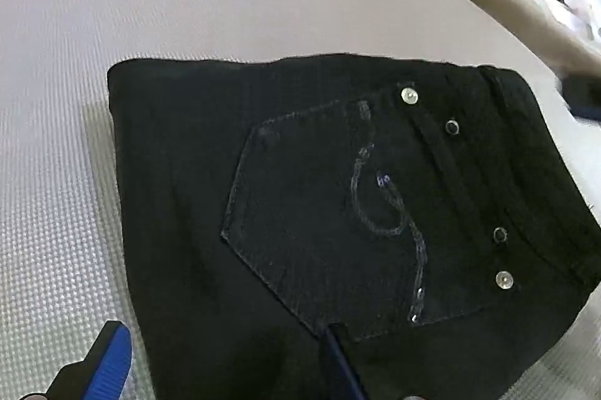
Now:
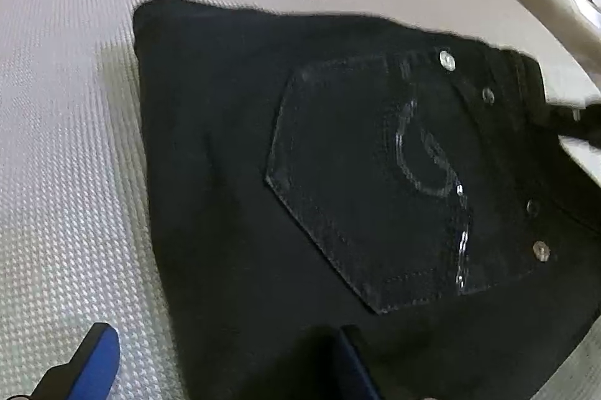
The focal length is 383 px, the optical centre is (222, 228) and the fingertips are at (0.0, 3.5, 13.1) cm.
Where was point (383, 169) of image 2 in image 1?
[337, 214]
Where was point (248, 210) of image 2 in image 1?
[209, 262]
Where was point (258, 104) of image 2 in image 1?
[220, 160]
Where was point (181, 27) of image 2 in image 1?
[149, 88]
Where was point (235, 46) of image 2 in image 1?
[196, 99]
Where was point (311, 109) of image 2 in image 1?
[268, 163]
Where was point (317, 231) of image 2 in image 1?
[272, 277]
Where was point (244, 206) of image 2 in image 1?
[205, 258]
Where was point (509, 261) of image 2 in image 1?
[467, 292]
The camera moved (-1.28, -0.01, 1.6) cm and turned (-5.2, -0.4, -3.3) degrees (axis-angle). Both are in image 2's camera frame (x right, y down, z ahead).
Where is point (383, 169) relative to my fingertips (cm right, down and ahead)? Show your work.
In image 1: (337, 214)
Lens distortion: too large to triangulate
Estimated depth ≈ 14.2 cm
Right of the camera ≈ 6.4 cm
Down from the camera ≈ -2.3 cm
Offset = (right, down, depth) - fingertips = (6.4, -2.3, 14.2) - (0.0, 3.5, 13.1) = (6.4, -5.8, 1.1) cm
If I closed now, would that point be between the fingertips? no
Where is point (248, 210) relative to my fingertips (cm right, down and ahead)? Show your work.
In image 1: (209, 262)
Lens distortion: small
Corrected for the turn = (209, 262) rotated by (5.2, 0.4, 3.3) degrees = (211, 226)
Parallax in x = 211 - 248 = -37 px
Pixels from centre = 211 - 222 = -11 px
Depth = (focal length · move right - pixels from centre · move ahead) / parallax = (383 · (-1.28) - (-11) · 1.6) / (-37) = (-490.24 - (-17.6)) / (-37) = -472.64 / (-37) = 12.8 cm
Right of the camera = (x - centre x) · depth / focal length = (248 - 222) · 12.8 / 383 = 0.9 cm
Down from the camera = (y - centre y) · depth / focal length = (210 - 228) · 12.8 / 383 = -0.6 cm
Offset = (right, down, depth) - fingertips = (0.9, -0.6, 12.8) - (0.0, 3.5, 13.1) = (0.9, -4.1, -0.3) cm
If I closed now, would that point be between the fingertips? no
